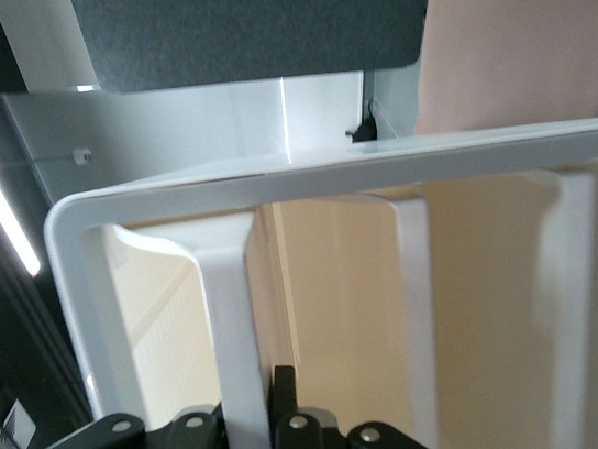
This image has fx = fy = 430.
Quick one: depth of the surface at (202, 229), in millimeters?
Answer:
Roughly 143 mm from the viewpoint.
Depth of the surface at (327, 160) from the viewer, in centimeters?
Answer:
Around 16.5 cm.
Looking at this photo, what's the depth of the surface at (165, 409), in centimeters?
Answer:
Around 21.3 cm.
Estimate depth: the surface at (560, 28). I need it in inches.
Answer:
12.2 in or so.
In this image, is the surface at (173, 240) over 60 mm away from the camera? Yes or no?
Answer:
Yes
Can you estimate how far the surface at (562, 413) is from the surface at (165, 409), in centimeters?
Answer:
Estimated: 19.1 cm.
